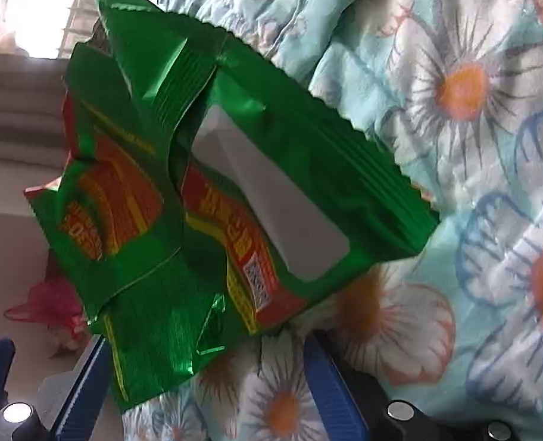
Point column 274, row 356 has a depth from the camera of 13.9 cm.
Point column 375, row 56 has a depth from the camera of 11.6 cm.
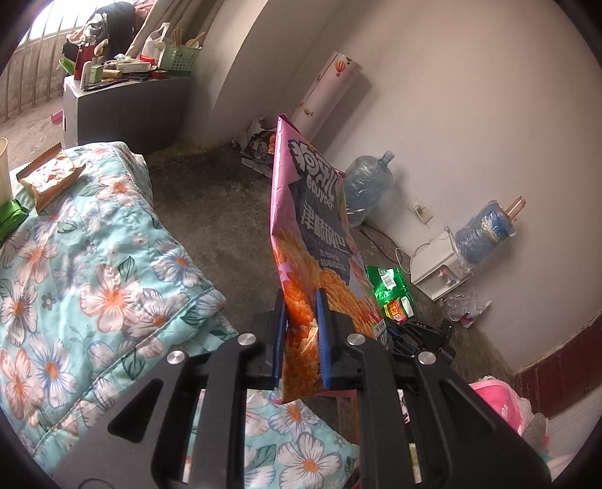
Point column 465, row 159 has a depth from the camera of 108.1 cm.
Point column 150, row 258 has a depth from the camera of 20.0 cm.
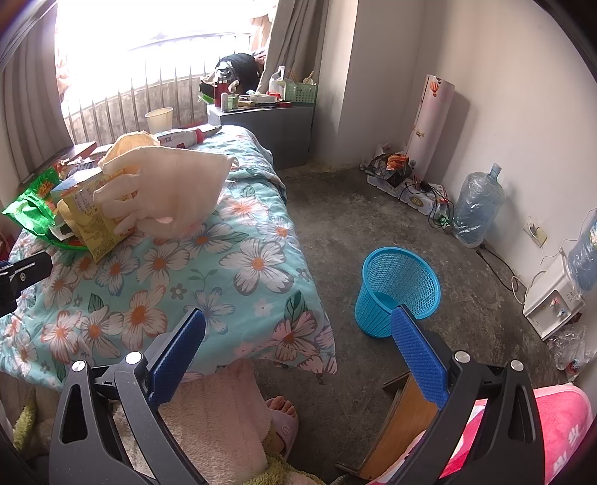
Point column 262, row 50 has a depth from the camera of 138.0 cm.
Point column 299, row 75 has a depth from the camera of 112.6 cm.
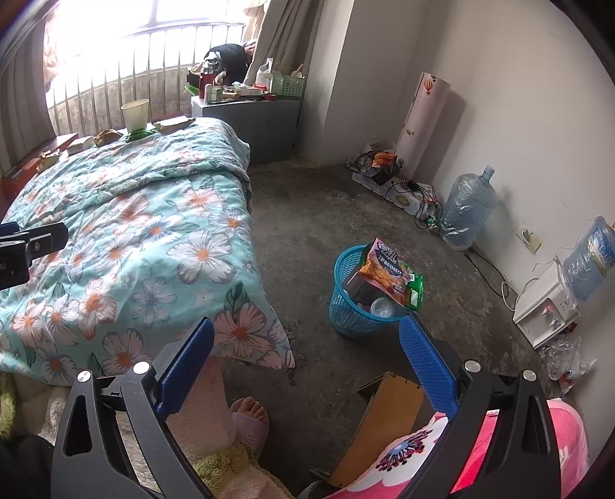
Point column 283, row 306 has a depth from the camera of 76.2 cm.
Point column 230, row 230 has a depth from the camera of 26.6 cm.
